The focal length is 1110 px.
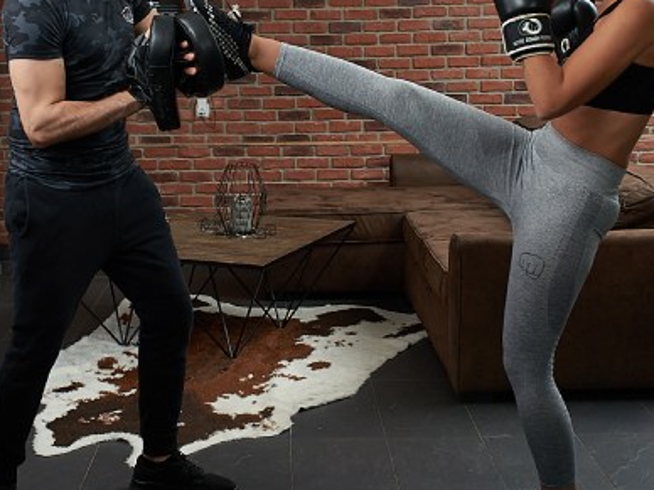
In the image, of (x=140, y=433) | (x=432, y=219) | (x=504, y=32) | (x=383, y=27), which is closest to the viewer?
(x=504, y=32)

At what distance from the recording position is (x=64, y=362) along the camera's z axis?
163 inches

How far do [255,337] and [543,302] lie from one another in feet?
7.00

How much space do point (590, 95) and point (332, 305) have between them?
2814mm

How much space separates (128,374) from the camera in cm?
402

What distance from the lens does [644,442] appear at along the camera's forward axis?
3.43m

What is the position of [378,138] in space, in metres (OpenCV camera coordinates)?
(0.28, -0.59, 6.15)

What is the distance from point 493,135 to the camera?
2.46 metres

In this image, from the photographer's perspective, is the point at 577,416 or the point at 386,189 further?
the point at 386,189

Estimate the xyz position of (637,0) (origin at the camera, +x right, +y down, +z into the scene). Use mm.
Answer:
(627, -493, 2267)

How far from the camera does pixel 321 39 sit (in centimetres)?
600

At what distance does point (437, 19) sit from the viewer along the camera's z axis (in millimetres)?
6017

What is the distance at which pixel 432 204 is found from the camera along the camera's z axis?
5259 mm

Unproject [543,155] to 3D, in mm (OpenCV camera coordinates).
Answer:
(469, -194, 2437)

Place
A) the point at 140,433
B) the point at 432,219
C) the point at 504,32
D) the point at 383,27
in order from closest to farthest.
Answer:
the point at 504,32, the point at 140,433, the point at 432,219, the point at 383,27

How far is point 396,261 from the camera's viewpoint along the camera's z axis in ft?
16.7

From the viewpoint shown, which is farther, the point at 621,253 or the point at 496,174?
the point at 621,253

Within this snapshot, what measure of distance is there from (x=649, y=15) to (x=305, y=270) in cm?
292

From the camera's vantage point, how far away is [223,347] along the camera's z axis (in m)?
4.31

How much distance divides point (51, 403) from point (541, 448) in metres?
1.77

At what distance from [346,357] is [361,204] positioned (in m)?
1.18

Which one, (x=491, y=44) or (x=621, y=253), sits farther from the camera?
(x=491, y=44)

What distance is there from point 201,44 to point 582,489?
1.62 metres
